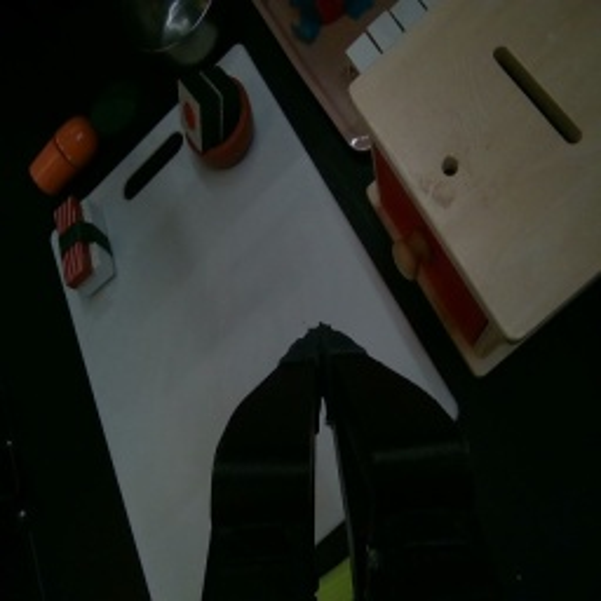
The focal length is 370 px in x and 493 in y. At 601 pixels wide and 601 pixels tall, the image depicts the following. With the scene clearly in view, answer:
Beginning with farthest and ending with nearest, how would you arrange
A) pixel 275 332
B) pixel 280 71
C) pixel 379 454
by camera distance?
pixel 280 71 → pixel 275 332 → pixel 379 454

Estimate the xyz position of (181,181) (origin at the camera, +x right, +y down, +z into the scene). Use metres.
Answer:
(-0.122, -0.089, 0.372)

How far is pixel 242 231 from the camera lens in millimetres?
338

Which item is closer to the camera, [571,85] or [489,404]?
[571,85]

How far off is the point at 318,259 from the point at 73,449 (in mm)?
263

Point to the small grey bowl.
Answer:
(188, 24)

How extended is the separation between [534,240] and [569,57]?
2.87 inches

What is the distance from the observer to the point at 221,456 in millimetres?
73

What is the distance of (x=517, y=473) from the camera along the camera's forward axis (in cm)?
23.9

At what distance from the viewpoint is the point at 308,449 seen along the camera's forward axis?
74mm

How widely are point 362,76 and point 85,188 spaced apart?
0.34 m

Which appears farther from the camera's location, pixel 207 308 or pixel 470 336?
pixel 207 308

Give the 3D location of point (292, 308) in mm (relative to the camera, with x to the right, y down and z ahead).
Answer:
(-9, 6, 308)

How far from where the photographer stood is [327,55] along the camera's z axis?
1.119ft

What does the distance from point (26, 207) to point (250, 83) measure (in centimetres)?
29.5

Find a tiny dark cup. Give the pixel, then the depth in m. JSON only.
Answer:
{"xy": [228, 151], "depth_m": 0.331}

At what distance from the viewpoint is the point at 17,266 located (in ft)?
1.37

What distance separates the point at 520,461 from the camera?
0.24 metres

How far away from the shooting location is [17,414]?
14.54 inches
